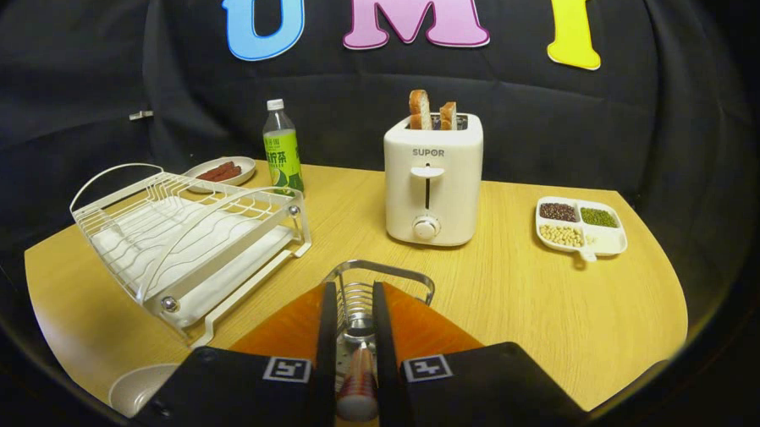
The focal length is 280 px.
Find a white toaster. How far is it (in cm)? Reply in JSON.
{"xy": [431, 157], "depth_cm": 30.0}
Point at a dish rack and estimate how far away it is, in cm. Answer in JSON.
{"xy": [190, 246], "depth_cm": 35.1}
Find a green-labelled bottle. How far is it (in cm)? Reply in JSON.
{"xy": [280, 136], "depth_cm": 45.9}
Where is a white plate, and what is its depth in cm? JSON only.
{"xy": [243, 161], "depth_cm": 71.7}
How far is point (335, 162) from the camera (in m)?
0.748
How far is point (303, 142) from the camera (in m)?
0.756
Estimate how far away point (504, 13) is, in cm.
46.9
